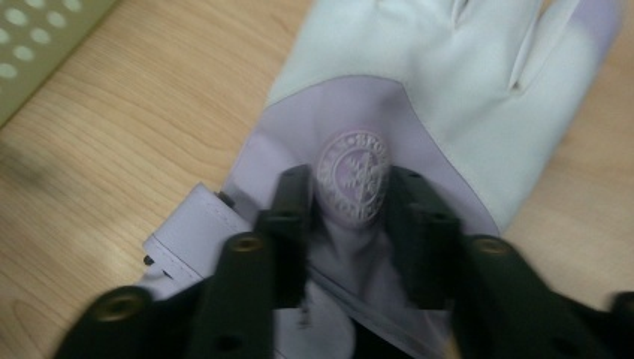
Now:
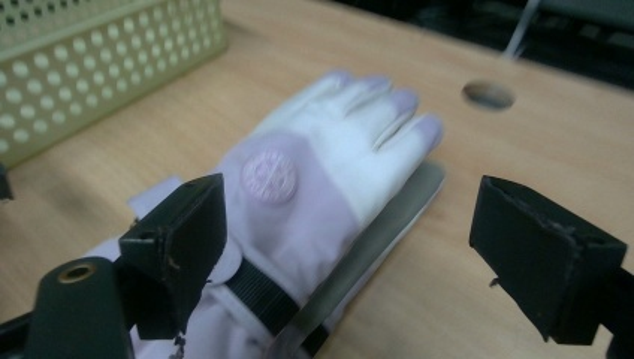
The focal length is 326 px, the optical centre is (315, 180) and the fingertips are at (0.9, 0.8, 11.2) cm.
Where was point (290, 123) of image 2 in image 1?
[366, 45]
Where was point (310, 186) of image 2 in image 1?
[410, 165]
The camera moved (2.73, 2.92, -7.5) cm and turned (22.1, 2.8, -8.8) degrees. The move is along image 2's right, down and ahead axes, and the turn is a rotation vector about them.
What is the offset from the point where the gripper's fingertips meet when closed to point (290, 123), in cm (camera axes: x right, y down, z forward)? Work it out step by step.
Same point in image 1: (366, 45)
Lens distortion: small
Corrected for the turn = (366, 45) rotated by (-22.1, -2.8, 8.8) degrees = (356, 185)
Parallax in x = 356 − 290 = 66 px
Pixels from centre = 356 − 315 = 41 px
Depth = (focal length × move right − pixels from centre × move ahead) / parallax = (326 × 2.73 − 41 × (-7.5)) / 66 = (889.98 − (-307.5)) / 66 = 1197.48 / 66 = 18.1 cm
Right of the camera = (x − centre x) × depth / focal length = (290 − 315) × 18.1 / 326 = -1.4 cm
Down from the camera = (y − centre y) × depth / focal length = (123 − 180) × 18.1 / 326 = -3.2 cm
From the fingertips = (right, down, depth) − fingertips = (-1.4, -3.2, 18.1) − (0.9, 0.8, 11.2) = (-2.3, -4.0, 6.9) cm
Between the fingers? no
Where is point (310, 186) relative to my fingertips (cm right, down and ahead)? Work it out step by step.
Same point in image 1: (410, 165)
Lens distortion: small
Corrected for the turn = (410, 165) rotated by (-22.1, -2.8, 8.8) degrees = (390, 309)
Parallax in y = 309 − 186 = 123 px
Pixels from centre = 309 − 180 = 129 px
Depth = (focal length × move down − pixels from centre × move ahead) / parallax = (326 × 2.92 − 129 × (-7.5)) / 123 = (951.92 − (-967.5)) / 123 = 1919.42 / 123 = 15.6 cm
Right of the camera = (x − centre x) × depth / focal length = (310 − 315) × 15.6 / 326 = -0.2 cm
Down from the camera = (y − centre y) × depth / focal length = (186 − 180) × 15.6 / 326 = 0.3 cm
From the fingertips = (right, down, depth) − fingertips = (-0.2, 0.3, 15.6) − (0.9, 0.8, 11.2) = (-1.1, -0.5, 4.4) cm
Between the fingers? no
